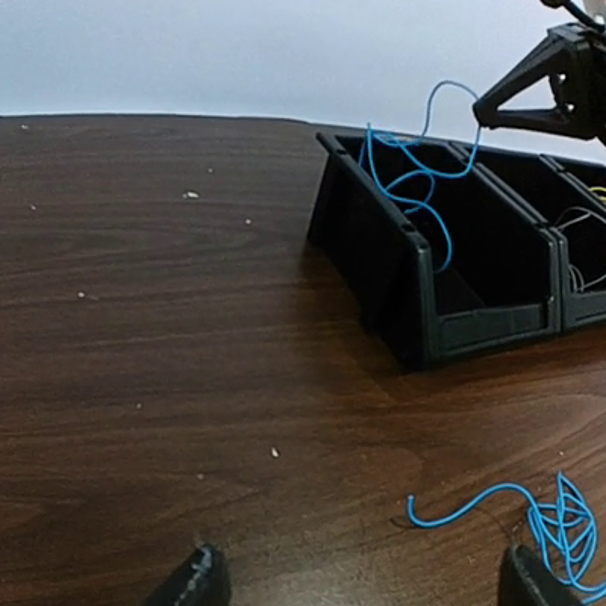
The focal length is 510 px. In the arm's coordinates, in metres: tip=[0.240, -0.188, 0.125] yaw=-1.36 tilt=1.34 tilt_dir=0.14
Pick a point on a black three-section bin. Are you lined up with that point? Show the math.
Black three-section bin: at (535, 237)
Going straight down, the gripper lands: below the picture
Error right in the picture ≈ 0.130 m
Error up in the picture ≈ 0.249 m
Picture right, in the arm's axes = (cos(yaw), sin(yaw)) = (cos(-1.36), sin(-1.36)) = (0.209, -0.978)
Picture up, in the arm's axes = (-sin(yaw), cos(yaw)) = (0.978, 0.209)
Move = error right × picture right + error up × picture up = 0.130 × (0.209, -0.978) + 0.249 × (0.978, 0.209) = (0.271, -0.075) m
Target = tip + move = (0.240, -0.188) + (0.271, -0.075) = (0.511, -0.263) m
Length of the move = √(0.271² + (-0.075)²) = 0.281 m
Lined up (within 0.02 m)? 0.281 ≥ 0.02, so no
